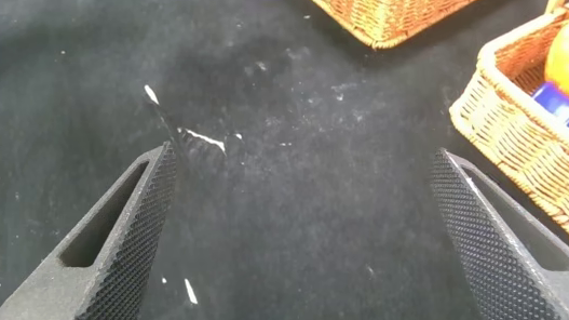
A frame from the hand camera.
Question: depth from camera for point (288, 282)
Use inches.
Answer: 10.1 inches

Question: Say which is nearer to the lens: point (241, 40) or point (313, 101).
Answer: point (313, 101)

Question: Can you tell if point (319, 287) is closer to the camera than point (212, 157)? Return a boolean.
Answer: true

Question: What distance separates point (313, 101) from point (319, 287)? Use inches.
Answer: 7.0 inches

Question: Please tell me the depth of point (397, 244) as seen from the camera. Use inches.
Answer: 10.5 inches

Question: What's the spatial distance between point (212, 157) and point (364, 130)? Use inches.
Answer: 5.6 inches

